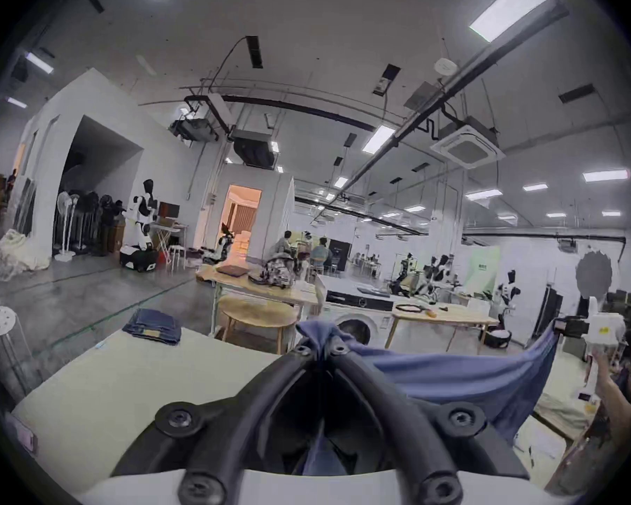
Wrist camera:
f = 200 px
| lens-to-spot at (467, 190) distance (meters) | 6.12 |
| lens-to-spot at (241, 183) distance (meters) | 5.96 |
| lens-to-spot at (432, 189) distance (meters) | 7.00 |
| lens-to-spot at (353, 160) distance (meters) | 8.34 |
